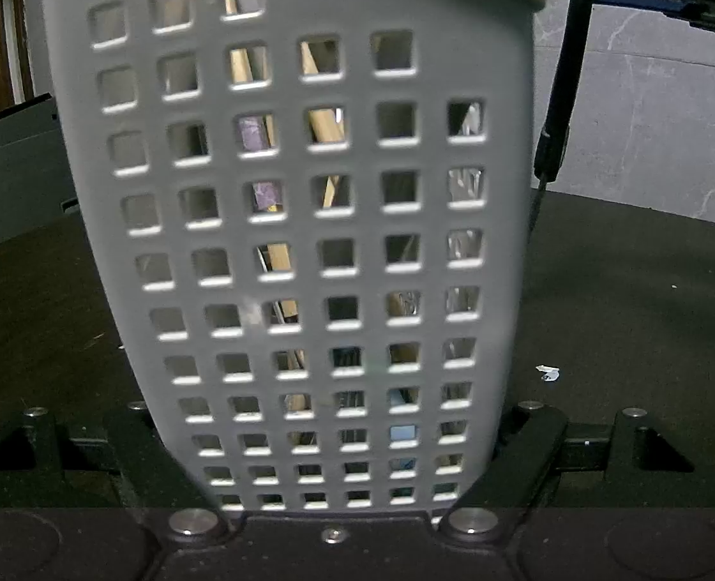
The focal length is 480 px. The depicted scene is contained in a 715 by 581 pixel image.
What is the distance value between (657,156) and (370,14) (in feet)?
1.657

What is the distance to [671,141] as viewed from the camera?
413 millimetres

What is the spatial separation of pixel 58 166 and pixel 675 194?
4.273ft

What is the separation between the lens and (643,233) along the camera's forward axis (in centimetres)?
37.9

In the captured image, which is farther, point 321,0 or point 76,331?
point 76,331

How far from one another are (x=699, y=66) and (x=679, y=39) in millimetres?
34

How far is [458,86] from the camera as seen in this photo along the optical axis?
0.064 metres

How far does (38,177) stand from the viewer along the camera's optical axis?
39.17 inches

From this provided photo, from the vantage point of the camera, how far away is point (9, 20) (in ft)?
4.190

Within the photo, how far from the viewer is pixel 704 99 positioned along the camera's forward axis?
0.368m

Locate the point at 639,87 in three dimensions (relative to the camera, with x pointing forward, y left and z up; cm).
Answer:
(41.2, -30.4, 21.2)

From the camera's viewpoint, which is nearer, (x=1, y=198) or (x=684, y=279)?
(x=684, y=279)

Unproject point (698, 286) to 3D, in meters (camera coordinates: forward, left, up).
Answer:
(0.287, -0.252, 0.000)

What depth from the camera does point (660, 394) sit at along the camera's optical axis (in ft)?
0.670

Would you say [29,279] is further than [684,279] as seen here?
Yes

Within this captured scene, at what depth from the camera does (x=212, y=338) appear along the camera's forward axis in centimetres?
8.1

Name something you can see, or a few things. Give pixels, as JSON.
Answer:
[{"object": "grey utensil holder", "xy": [136, 225]}, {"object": "scissors", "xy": [565, 83]}]

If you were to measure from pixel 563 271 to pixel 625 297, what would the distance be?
0.054 m
